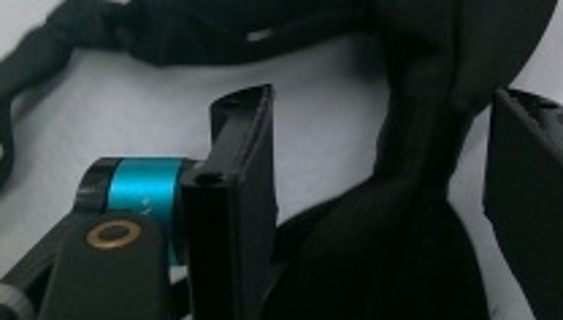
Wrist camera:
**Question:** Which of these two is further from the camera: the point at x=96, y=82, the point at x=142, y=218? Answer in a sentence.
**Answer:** The point at x=96, y=82 is further.

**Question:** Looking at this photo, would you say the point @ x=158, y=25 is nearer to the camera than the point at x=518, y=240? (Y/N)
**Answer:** N.

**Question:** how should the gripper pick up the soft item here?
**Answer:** pinch a narrow fold gently

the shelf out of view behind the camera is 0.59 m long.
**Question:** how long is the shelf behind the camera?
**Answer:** the shelf is 0.59 m long.

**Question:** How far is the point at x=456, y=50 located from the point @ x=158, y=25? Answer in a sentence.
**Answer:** They're about 5.4 centimetres apart.

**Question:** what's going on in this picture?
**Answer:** a gripper with dark jaws is open in front of a bunched-up black fabric-like item lying on a pale surface.

